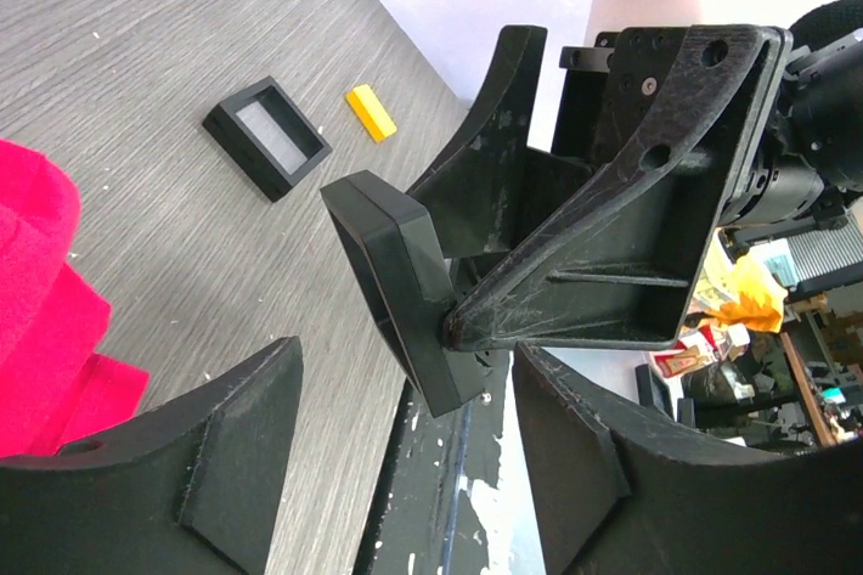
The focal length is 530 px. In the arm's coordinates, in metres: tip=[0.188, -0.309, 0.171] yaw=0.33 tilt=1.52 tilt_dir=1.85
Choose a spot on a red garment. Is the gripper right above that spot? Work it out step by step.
Red garment: at (11, 392)
Where the gripper would land: (162, 469)
Error right in the picture: about -0.071 m
Error up in the picture: about 0.004 m
Picture right, in the arm's axes = (cos(yaw), sin(yaw)) = (cos(0.33), sin(0.33)) = (0.946, 0.324)
Picture up, in the arm's axes = (-sin(yaw), cos(yaw)) = (-0.324, 0.946)
Move = error right * picture right + error up * picture up = -0.071 * (0.946, 0.324) + 0.004 * (-0.324, 0.946) = (-0.068, -0.019) m
Target = tip + move = (0.188, -0.309) + (-0.068, -0.019) = (0.120, -0.328) m
Length of the move = sqrt((-0.068)^2 + (-0.019)^2) = 0.071 m
Lined up (within 0.02 m)? 0.071 >= 0.02, so no
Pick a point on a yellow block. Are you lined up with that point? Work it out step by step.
Yellow block: at (362, 100)
Where the gripper would land: (162, 469)
Error right in the picture: about 0.080 m
Error up in the picture: about 0.342 m
Picture right, in the arm's axes = (cos(yaw), sin(yaw)) = (cos(0.33), sin(0.33)) = (0.946, 0.324)
Picture up, in the arm's axes = (-sin(yaw), cos(yaw)) = (-0.324, 0.946)
Move = error right * picture right + error up * picture up = 0.080 * (0.946, 0.324) + 0.342 * (-0.324, 0.946) = (-0.035, 0.349) m
Target = tip + move = (0.188, -0.309) + (-0.035, 0.349) = (0.153, 0.040) m
Length of the move = sqrt((-0.035)^2 + 0.349^2) = 0.351 m
Lined up (within 0.02 m)? 0.351 >= 0.02, so no
